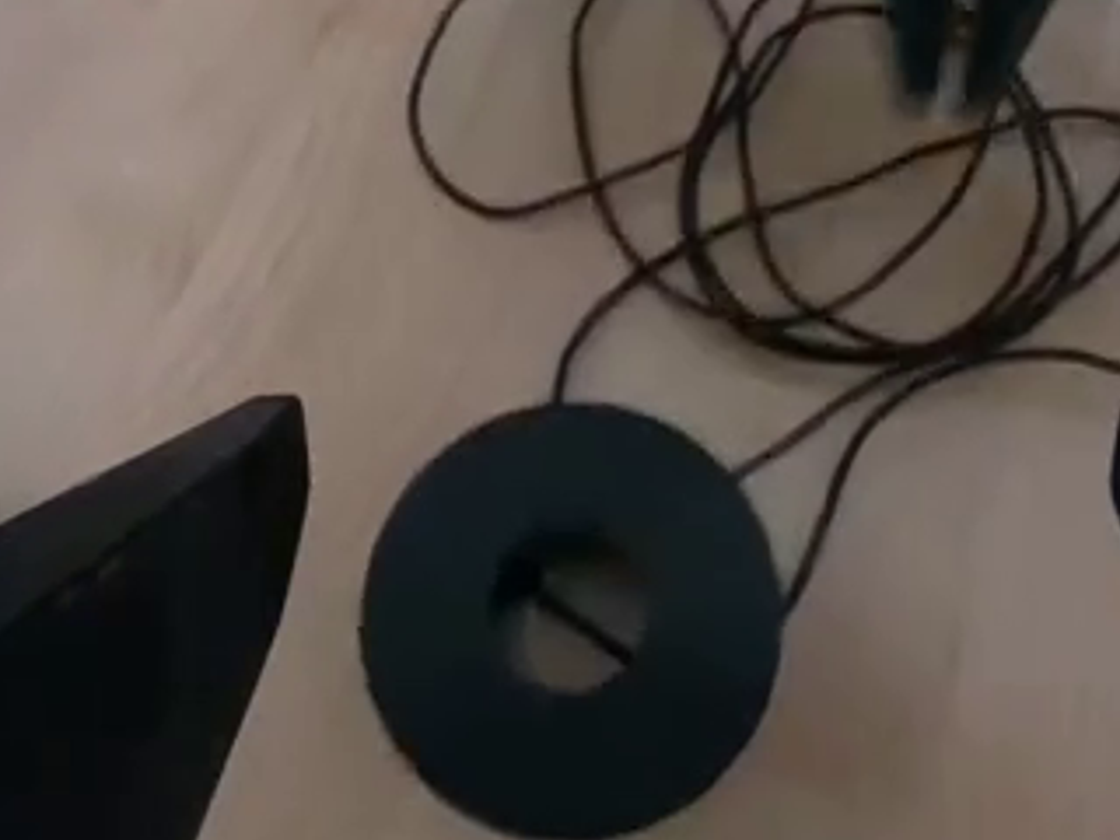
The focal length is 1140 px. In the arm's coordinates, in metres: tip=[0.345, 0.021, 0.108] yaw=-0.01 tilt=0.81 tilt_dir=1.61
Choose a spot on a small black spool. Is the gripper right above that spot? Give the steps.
Small black spool: pixel (568, 768)
Spot straight below the gripper: (704, 598)
Error right in the image: about -0.022 m
Error up in the image: about -0.024 m
Image right, in the arm's axes = (cos(yaw), sin(yaw)) = (cos(-0.01), sin(-0.01)) = (1.000, -0.010)
Image up, in the arm's axes = (-sin(yaw), cos(yaw)) = (0.010, 1.000)
Move = error right * image right + error up * image up = -0.022 * (1.000, -0.010) + (-0.024) * (0.010, 1.000) = (-0.022, -0.024) m
Goal = tip + move = (0.345, 0.021) + (-0.022, -0.024) = (0.323, -0.003) m
Length of the move = sqrt((-0.022)^2 + (-0.024)^2) = 0.033 m
Lined up (within 0.02 m)? 0.033 >= 0.02, so no
